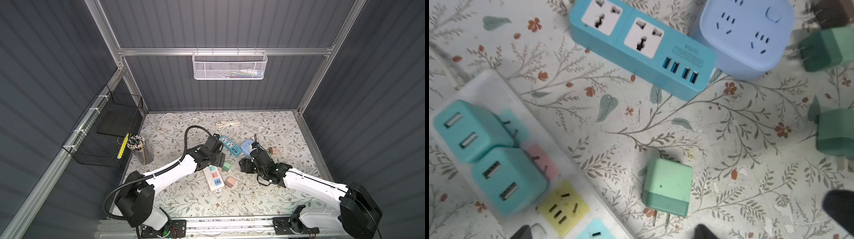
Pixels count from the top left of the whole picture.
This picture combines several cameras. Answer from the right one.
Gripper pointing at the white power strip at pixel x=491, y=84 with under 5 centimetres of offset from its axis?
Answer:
Nope.
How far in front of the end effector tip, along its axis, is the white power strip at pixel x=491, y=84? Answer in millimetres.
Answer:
About 123 millimetres, forward only.
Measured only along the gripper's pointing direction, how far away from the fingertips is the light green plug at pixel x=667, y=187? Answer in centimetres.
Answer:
Around 7.9 centimetres to go.
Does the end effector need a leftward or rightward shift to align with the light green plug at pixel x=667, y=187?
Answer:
Confirmed: right.
